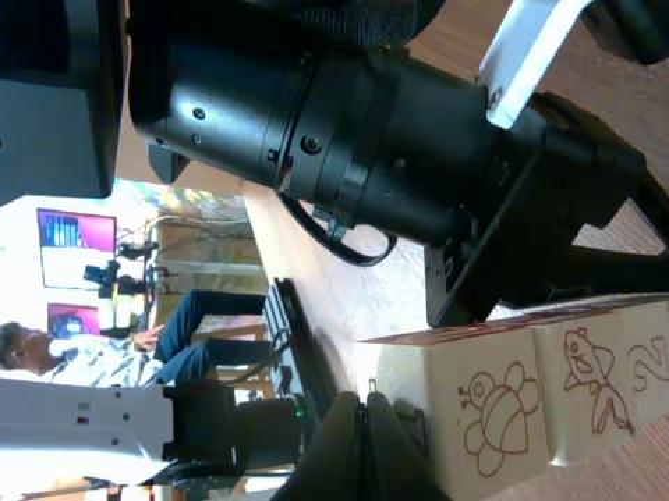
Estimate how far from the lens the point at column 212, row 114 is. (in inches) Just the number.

5.2

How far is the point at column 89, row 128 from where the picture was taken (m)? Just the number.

0.115

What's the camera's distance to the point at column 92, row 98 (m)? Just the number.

0.110

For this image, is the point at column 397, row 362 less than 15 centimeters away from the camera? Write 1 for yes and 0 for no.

1

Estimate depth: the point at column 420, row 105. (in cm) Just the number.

12.8

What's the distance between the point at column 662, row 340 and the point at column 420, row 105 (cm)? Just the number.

9.6

